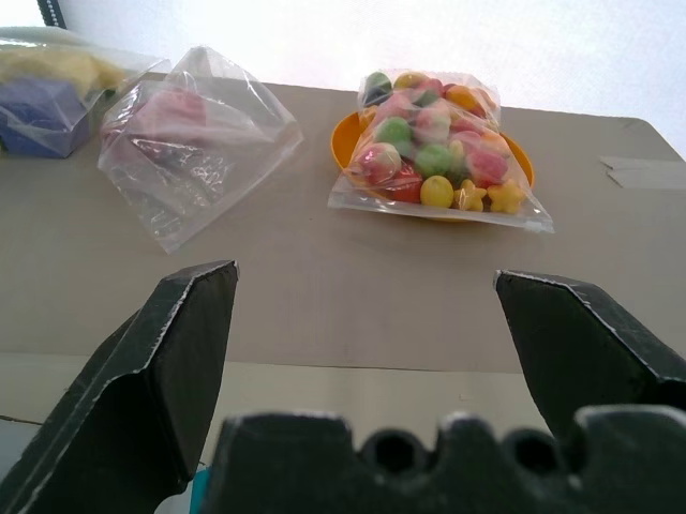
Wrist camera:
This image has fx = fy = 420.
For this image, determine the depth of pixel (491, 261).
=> ~13.1 inches
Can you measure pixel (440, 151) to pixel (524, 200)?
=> ~3.1 inches
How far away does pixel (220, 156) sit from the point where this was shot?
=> ~13.7 inches
